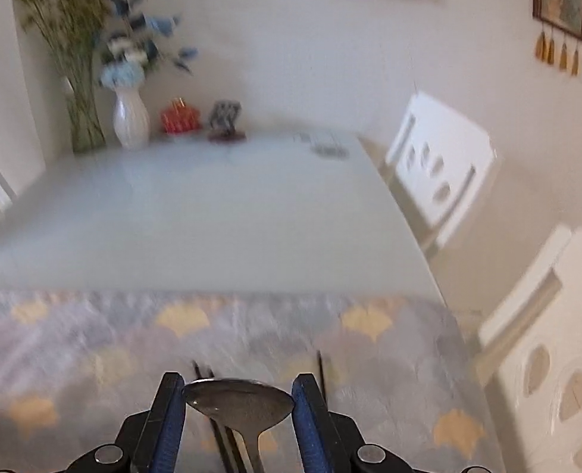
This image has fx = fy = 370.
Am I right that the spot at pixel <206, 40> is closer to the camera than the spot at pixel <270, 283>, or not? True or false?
false
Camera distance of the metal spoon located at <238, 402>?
114 millimetres
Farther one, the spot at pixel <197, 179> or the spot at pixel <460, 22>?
the spot at pixel <460, 22>
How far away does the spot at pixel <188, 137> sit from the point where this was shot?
895 millimetres
